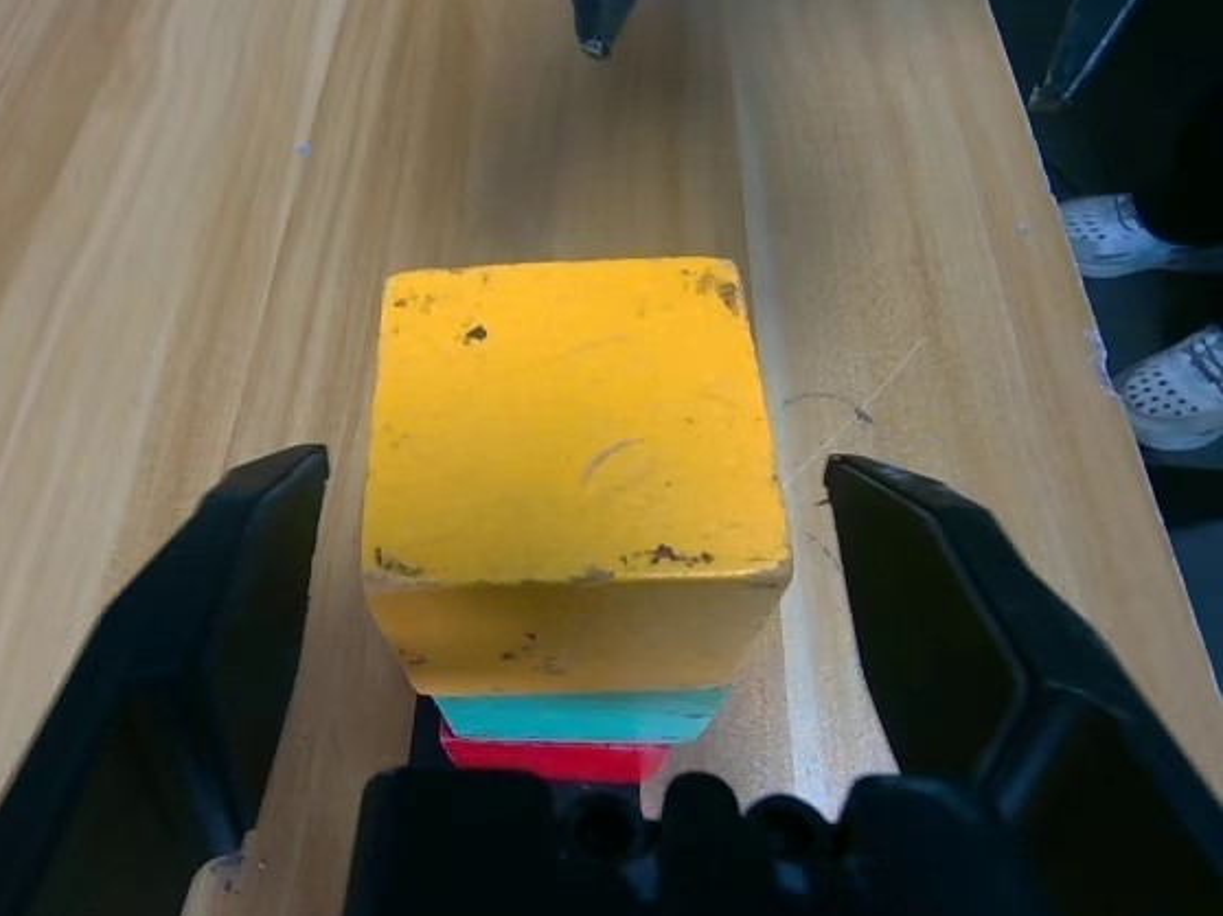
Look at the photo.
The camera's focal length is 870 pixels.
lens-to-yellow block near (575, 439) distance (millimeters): 87
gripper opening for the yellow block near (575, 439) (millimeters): 41
